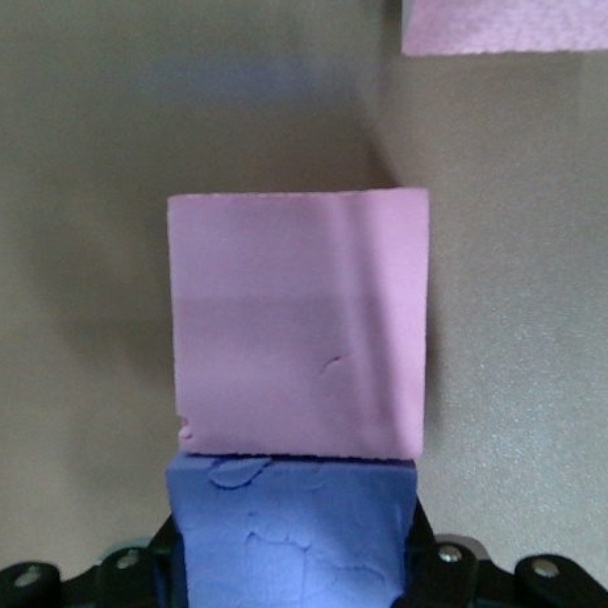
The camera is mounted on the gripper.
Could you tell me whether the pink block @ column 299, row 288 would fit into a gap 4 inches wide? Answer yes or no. Yes
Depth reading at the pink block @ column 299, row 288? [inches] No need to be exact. 5 inches
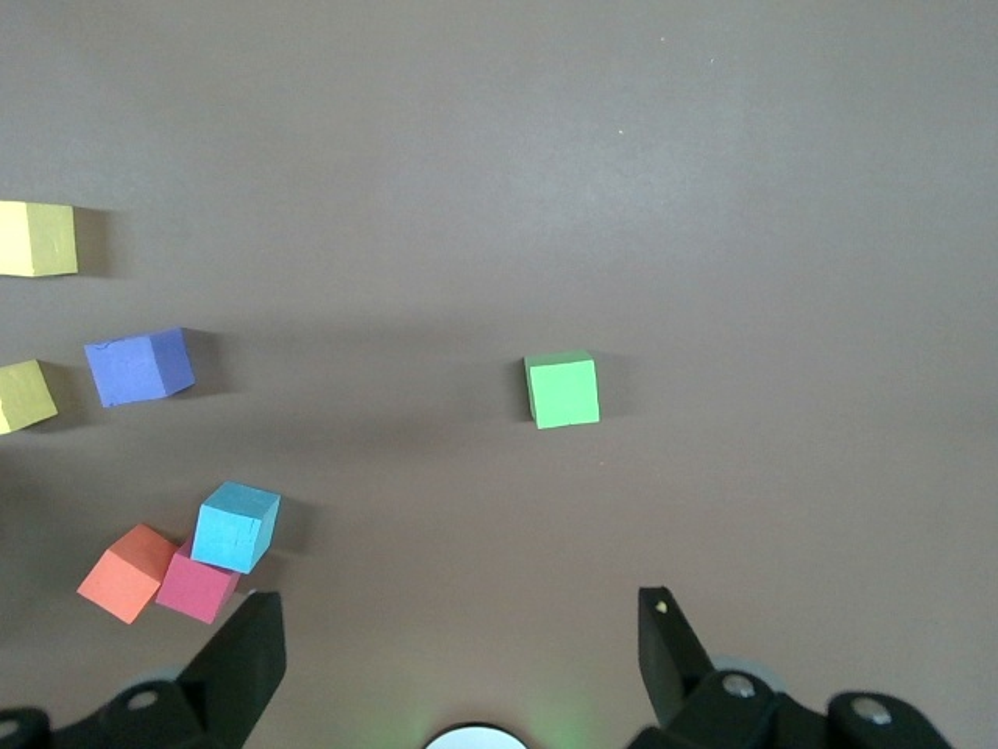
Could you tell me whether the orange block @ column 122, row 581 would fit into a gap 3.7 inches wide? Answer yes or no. Yes
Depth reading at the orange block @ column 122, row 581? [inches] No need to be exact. 23 inches
